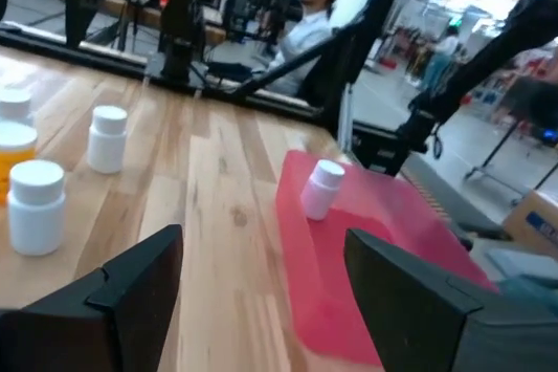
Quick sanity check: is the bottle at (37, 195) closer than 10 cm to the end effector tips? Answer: no
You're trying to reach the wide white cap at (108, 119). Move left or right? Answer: Left, no doubt.
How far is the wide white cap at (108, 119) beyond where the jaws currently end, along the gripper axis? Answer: Approximately 275 mm.
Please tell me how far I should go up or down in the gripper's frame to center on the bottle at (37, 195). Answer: Go 37 mm down.
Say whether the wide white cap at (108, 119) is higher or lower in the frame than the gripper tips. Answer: In the frame, the wide white cap at (108, 119) appears higher than the gripper tips.
